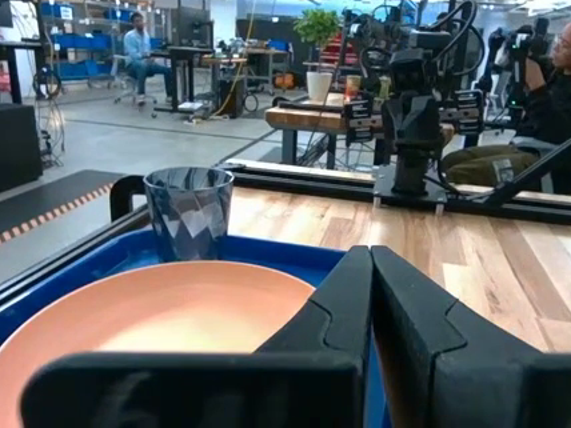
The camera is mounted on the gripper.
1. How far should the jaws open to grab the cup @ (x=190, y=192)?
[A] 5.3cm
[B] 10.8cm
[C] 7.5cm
[C]
